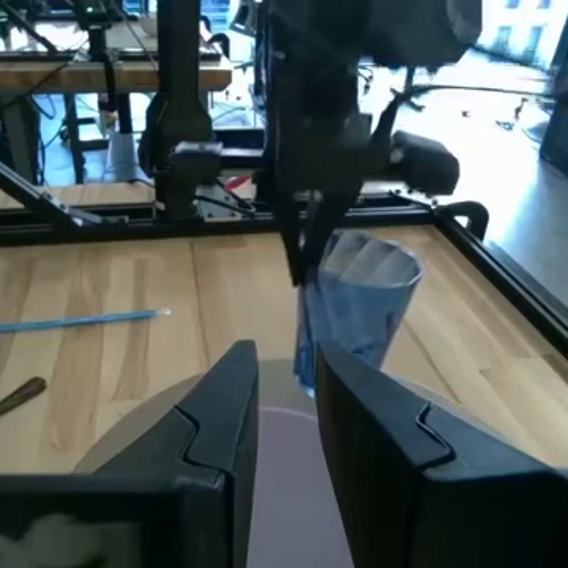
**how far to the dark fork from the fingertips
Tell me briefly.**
The dark fork sits 40.1 centimetres from the gripper's fingertips.

